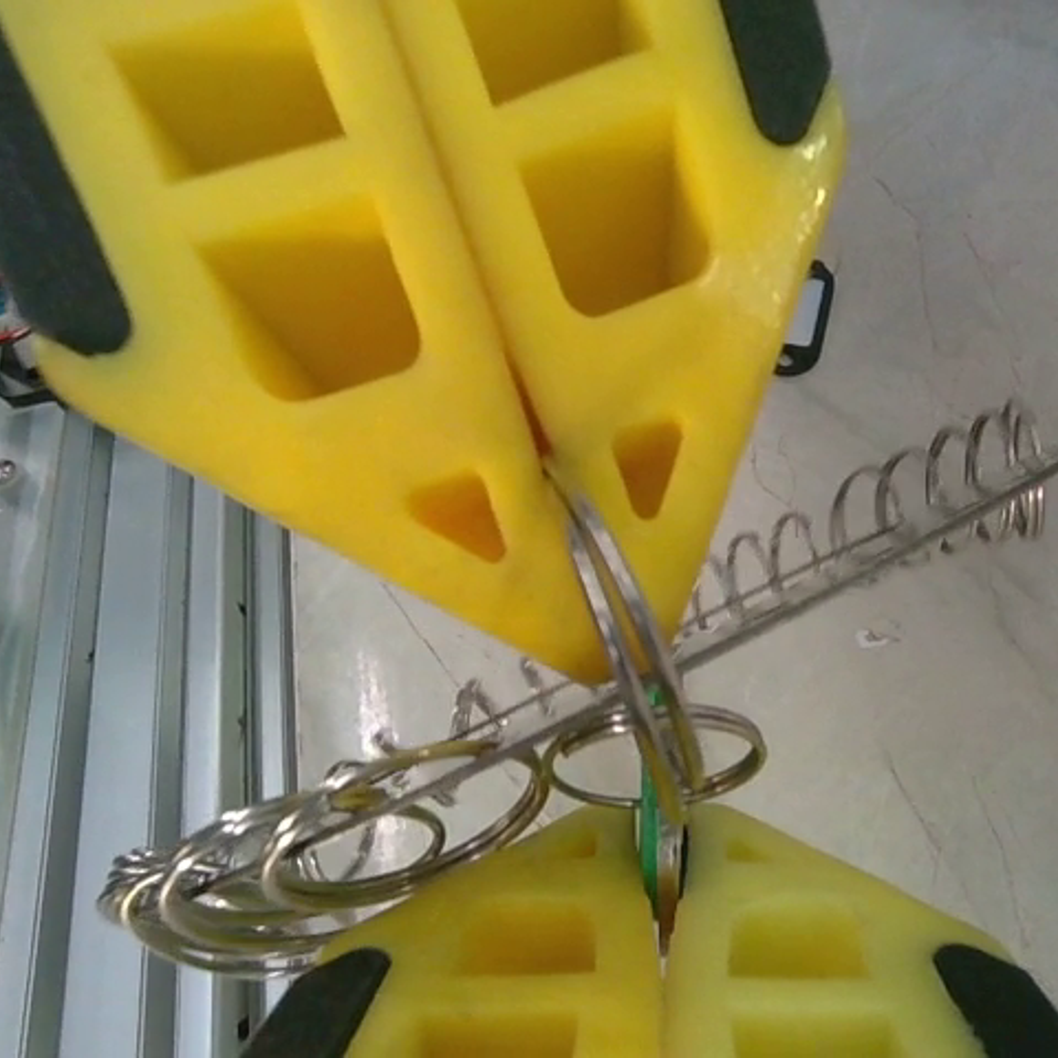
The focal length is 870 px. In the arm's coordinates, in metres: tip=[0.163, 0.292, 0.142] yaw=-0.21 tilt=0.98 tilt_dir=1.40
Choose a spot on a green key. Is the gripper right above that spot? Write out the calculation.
Green key: at (653, 834)
Spot straight below the gripper: (691, 951)
Error right in the image ≈ 0.000 m
Error up in the image ≈ -0.001 m
Image right, in the arm's axes = (cos(yaw), sin(yaw)) = (cos(-0.21), sin(-0.21)) = (0.978, -0.208)
Image up, in the arm's axes = (-sin(yaw), cos(yaw)) = (0.208, 0.978)
Move = error right × image right + error up × image up = 0.000 × (0.978, -0.208) + (-0.001) × (0.208, 0.978) = (0.000, -0.001) m
Goal = tip + move = (0.163, 0.292) + (0.000, -0.001) = (0.163, 0.291) m
Distance to move = √(0.000² + (-0.001)²) = 0.001 m
Lined up (within 0.02 m)? 0.001 < 0.02, so yes
